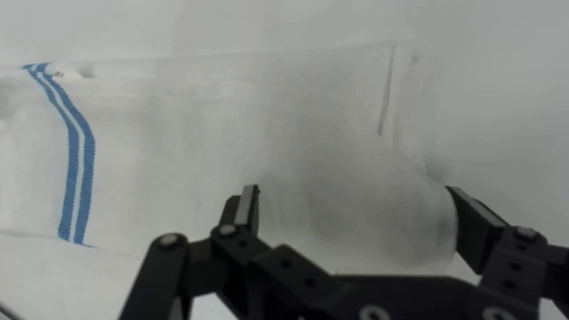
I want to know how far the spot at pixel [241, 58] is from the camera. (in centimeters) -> 19.1cm
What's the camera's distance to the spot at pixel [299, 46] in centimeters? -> 18.0cm
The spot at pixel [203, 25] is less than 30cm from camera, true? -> yes
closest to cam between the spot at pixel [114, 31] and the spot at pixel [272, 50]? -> the spot at pixel [272, 50]
